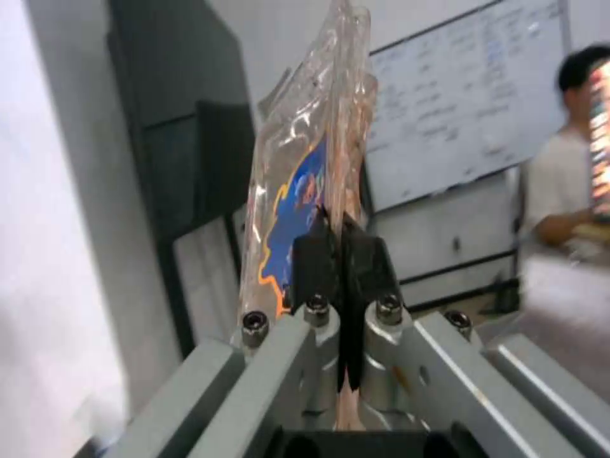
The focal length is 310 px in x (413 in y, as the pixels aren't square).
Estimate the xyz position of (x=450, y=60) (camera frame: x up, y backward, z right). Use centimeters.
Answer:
(103.4, -247.9, 118.1)

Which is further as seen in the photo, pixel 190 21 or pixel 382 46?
pixel 382 46

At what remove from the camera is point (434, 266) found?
291.9 centimetres

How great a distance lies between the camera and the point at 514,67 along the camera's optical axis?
2441 millimetres

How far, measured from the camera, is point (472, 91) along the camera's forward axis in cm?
250.1

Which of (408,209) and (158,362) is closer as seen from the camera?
(158,362)

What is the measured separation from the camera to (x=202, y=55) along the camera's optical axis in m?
1.06

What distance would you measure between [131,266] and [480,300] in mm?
2857

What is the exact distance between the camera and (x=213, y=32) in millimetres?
1204

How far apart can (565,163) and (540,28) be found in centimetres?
134.4

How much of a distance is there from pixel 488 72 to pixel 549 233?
1.41 meters

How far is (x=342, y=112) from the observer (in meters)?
0.14

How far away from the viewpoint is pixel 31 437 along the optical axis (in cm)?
78.1

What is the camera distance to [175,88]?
0.85 meters

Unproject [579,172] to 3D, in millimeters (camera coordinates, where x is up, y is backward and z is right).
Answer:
(218, -1516, 1371)

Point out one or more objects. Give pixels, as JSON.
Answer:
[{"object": "plastic package", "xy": [305, 185]}]

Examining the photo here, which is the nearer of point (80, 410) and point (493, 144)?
point (80, 410)

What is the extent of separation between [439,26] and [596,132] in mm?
1864
